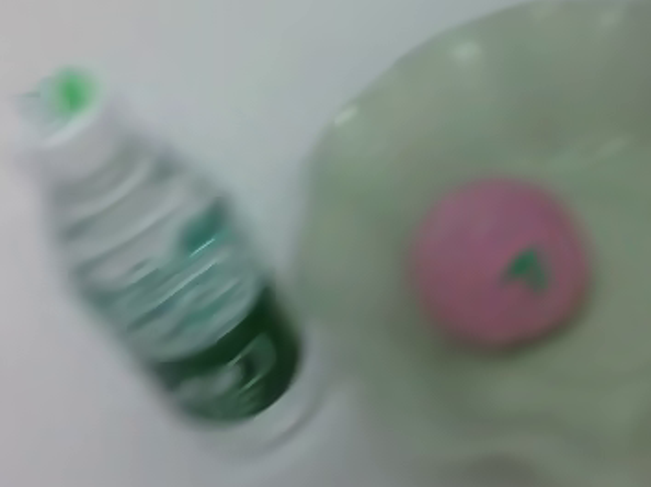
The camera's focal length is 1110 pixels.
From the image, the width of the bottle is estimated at 54 mm.
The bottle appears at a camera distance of 343 mm.
